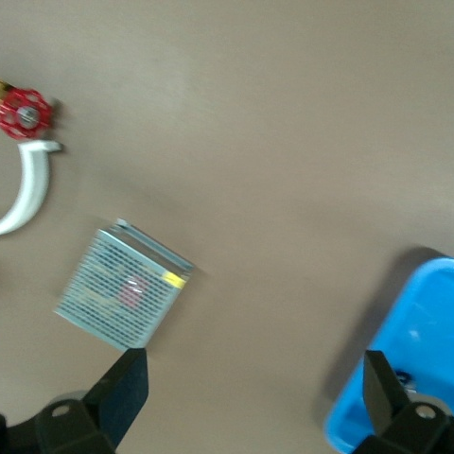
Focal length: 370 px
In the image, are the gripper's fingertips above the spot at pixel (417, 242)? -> No.
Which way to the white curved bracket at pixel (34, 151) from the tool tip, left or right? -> It's left for the white curved bracket at pixel (34, 151).
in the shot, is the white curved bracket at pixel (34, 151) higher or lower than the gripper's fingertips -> In the shot, the white curved bracket at pixel (34, 151) appears higher than the gripper's fingertips.
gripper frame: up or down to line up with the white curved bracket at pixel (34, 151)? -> For pointing at the white curved bracket at pixel (34, 151), the required vertical shift in the tool frame is up.
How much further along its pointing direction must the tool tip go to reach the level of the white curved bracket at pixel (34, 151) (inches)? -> I'd say 8.7 inches.
